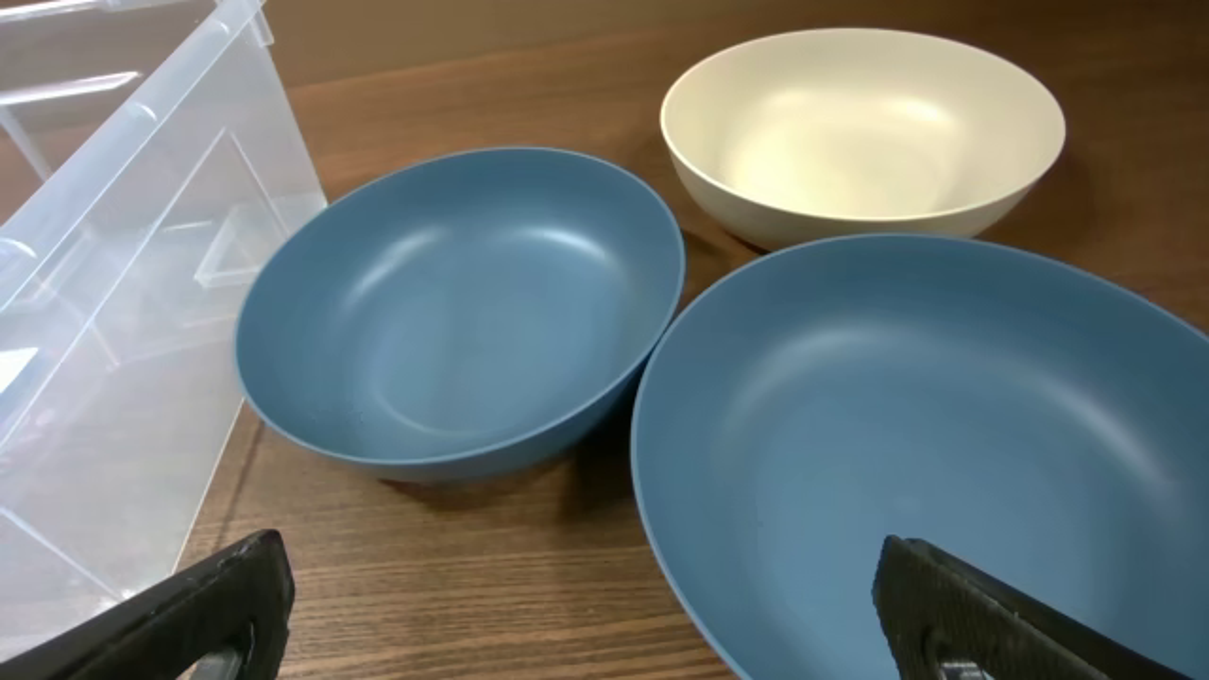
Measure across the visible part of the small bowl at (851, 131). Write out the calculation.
Actual size: about 19.1 cm
Opposite edges: (669, 148), (1063, 121)
Size in pixels = sqrt((1063 - 669)^2 + (148 - 121)^2) = 395 px
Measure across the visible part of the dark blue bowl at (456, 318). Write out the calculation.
Actual size: about 18.9 cm
Opposite edges: (241, 373), (683, 262)
Size in pixels = sqrt((683 - 241)^2 + (373 - 262)^2) = 456 px
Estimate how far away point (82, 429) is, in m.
0.198
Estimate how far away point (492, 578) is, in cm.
22.7
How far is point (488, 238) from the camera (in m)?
0.352
